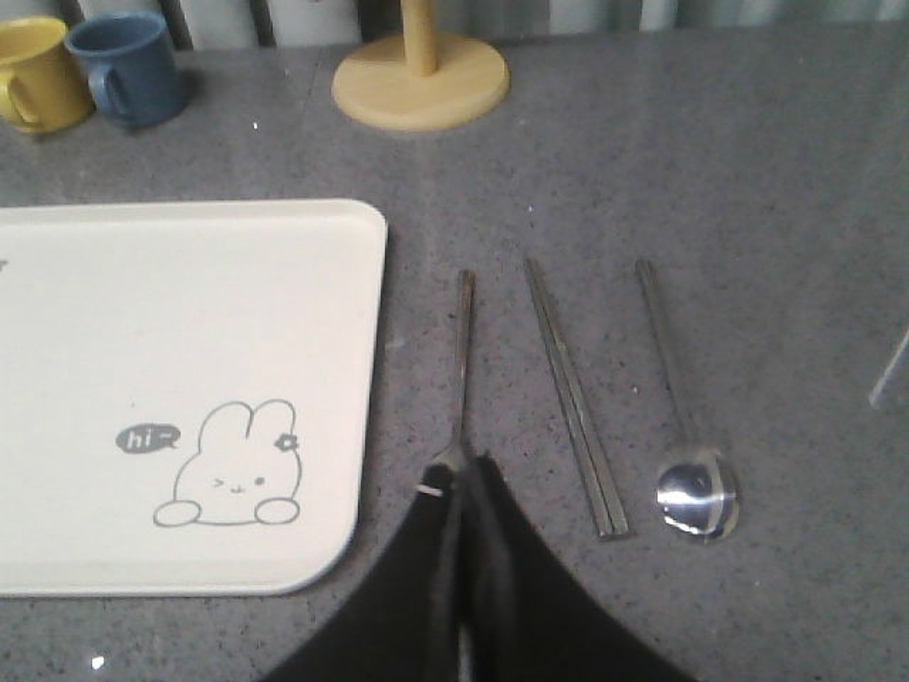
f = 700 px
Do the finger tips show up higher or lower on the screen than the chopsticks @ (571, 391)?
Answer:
lower
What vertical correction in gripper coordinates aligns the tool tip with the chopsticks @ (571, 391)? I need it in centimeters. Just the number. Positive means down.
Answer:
9.0
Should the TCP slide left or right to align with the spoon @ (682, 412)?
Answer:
right
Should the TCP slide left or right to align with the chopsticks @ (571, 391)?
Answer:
right
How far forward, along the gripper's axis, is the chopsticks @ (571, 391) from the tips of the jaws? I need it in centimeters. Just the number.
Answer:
23.3
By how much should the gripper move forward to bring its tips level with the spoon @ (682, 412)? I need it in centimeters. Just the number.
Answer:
22.1
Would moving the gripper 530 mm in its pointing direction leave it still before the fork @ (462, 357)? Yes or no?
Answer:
no
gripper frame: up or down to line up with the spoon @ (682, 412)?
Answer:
down
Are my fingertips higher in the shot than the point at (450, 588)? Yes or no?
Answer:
yes
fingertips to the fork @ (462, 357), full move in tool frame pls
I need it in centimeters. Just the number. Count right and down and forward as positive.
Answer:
[0.2, 8.2, 25.8]
